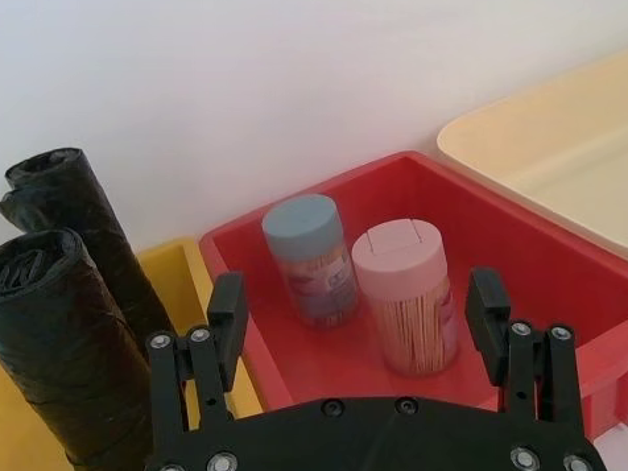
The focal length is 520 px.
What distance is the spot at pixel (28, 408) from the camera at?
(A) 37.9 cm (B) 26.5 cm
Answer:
(A)
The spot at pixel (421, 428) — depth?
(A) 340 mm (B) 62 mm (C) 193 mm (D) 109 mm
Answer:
(D)
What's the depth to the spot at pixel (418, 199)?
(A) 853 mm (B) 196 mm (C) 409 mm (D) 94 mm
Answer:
(C)
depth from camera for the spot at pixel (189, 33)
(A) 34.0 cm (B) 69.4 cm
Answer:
(A)
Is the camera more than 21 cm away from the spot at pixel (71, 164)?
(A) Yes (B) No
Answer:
(A)
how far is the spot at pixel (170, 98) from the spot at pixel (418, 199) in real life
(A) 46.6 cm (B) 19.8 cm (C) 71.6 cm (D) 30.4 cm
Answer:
(B)
